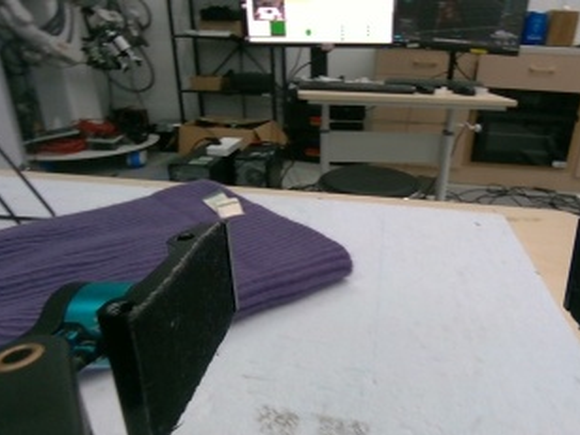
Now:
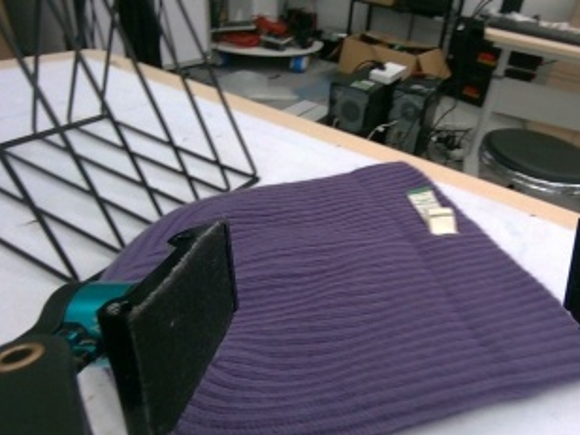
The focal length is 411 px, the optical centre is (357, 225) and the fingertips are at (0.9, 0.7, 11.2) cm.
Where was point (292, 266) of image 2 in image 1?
[83, 258]
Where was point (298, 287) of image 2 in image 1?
[89, 270]
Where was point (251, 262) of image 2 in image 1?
[40, 263]
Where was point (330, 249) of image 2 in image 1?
[123, 242]
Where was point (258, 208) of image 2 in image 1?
[50, 230]
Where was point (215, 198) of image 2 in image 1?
[2, 230]
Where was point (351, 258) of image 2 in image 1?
[142, 244]
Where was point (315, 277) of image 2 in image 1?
[106, 262]
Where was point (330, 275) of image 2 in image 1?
[121, 258]
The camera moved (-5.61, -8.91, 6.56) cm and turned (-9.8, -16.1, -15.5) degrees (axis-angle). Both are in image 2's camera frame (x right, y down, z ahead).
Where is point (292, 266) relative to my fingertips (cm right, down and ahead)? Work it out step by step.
In image 1: (83, 258)
Lens distortion: small
With the camera's turn undone = (83, 258) rotated by (9.8, 16.1, 15.5) degrees = (233, 137)
Parallax in y = 137 − 266 = -129 px
Pixels from centre = 137 − 225 = -88 px
Depth = (focal length × move down − pixels from centre × move ahead) / parallax = (411 × (-8.91) − (-88) × 6.56) / (-129) = (-3662.01 − (-577.28)) / (-129) = -3084.73 / (-129) = 23.9 cm
Right of the camera = (x − centre x) × depth / focal length = (292 − 357) × 23.9 / 411 = -3.8 cm
Down from the camera = (y − centre y) × depth / focal length = (266 − 225) × 23.9 / 411 = 2.4 cm
Offset = (right, down, depth) − fingertips = (-3.8, 2.4, 23.9) − (0.9, 0.7, 11.2) = (-4.7, 1.7, 12.7) cm
Between the fingers? no
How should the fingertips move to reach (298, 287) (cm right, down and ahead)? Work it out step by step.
In image 1: (89, 270)
Lens distortion: small
With the camera's turn undone = (89, 270) rotated by (9.8, 16.1, 15.5) degrees = (236, 148)
Parallax in y = 148 − 287 = -139 px
Pixels from centre = 148 − 225 = -77 px
Depth = (focal length × move down − pixels from centre × move ahead) / parallax = (411 × (-8.91) − (-77) × 6.56) / (-139) = (-3662.01 − (-505.12)) / (-139) = -3156.89 / (-139) = 22.7 cm
Right of the camera = (x − centre x) × depth / focal length = (298 − 357) × 22.7 / 411 = -3.3 cm
Down from the camera = (y − centre y) × depth / focal length = (287 − 225) × 22.7 / 411 = 3.4 cm
Offset = (right, down, depth) − fingertips = (-3.3, 3.4, 22.7) − (0.9, 0.7, 11.2) = (-4.2, 2.7, 11.5) cm
Between the fingers? no
